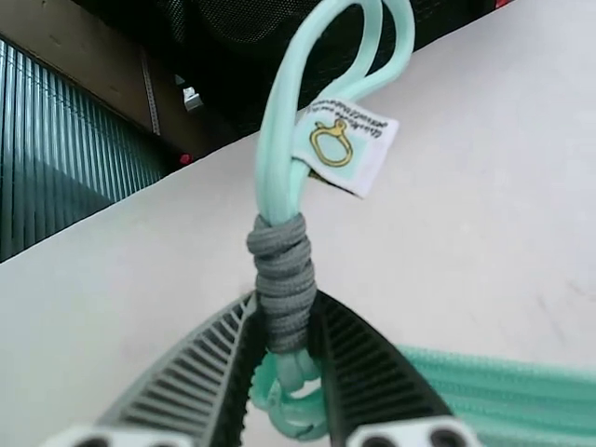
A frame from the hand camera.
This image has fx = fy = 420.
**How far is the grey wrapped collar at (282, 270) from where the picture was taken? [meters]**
0.114

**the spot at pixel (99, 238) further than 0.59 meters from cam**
No.

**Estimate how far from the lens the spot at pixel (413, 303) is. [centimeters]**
32.5

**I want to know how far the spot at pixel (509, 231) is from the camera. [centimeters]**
31.9

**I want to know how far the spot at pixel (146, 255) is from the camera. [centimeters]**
42.2

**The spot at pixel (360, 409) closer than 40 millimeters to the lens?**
No.

